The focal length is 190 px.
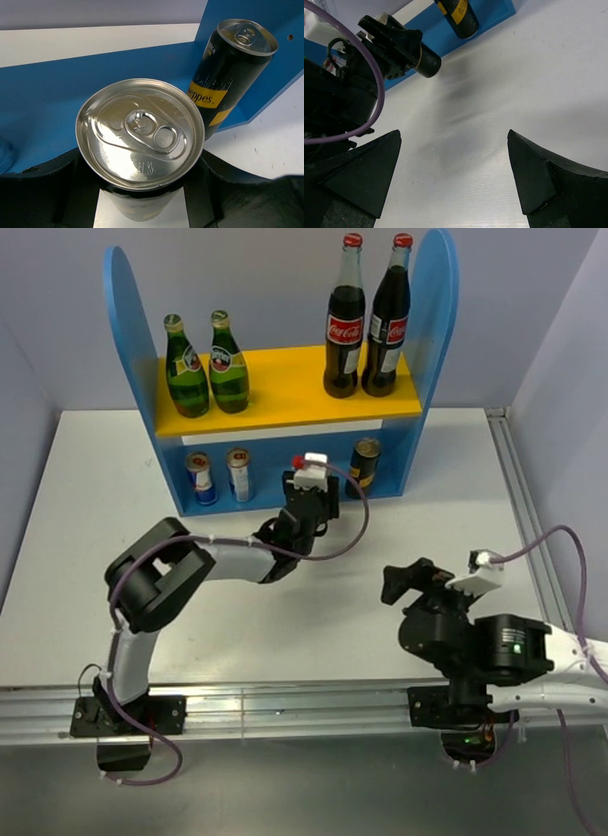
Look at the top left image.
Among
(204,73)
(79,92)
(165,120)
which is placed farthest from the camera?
(79,92)

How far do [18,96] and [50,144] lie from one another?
0.096 metres

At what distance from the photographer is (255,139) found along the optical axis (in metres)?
0.288

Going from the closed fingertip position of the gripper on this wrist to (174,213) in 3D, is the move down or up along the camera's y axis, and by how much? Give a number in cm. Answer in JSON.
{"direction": "down", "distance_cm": 10.0}

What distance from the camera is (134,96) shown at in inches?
3.86

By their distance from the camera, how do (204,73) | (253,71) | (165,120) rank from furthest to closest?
(204,73)
(253,71)
(165,120)

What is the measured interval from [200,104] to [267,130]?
0.177 metres

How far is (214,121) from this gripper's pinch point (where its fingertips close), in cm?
9.7

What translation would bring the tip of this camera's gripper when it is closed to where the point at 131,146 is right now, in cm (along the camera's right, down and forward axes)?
(-0.3, -0.4, -6.7)

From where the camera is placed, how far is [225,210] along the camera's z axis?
0.060 meters

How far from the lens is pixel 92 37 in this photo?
37.1 cm

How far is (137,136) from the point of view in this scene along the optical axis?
0.084m

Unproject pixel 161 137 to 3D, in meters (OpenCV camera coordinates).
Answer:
(0.004, 0.010, 0.083)

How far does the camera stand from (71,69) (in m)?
0.311

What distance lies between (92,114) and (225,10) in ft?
0.934

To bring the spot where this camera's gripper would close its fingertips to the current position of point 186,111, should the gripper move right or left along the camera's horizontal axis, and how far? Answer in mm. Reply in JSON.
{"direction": "right", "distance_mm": 24}

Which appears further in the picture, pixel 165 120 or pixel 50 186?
pixel 165 120

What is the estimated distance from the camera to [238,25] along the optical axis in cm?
15.9

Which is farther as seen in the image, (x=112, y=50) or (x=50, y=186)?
(x=112, y=50)

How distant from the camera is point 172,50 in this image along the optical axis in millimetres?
366

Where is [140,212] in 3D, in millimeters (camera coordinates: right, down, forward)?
(-7, 67, 126)

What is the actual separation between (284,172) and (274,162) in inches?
0.73

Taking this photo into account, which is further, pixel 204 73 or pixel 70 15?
pixel 70 15

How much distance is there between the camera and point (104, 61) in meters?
0.331

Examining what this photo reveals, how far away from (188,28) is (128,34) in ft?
0.459

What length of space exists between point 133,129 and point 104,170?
22 millimetres

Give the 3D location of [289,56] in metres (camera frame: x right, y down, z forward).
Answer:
(0.152, -0.065, 0.202)
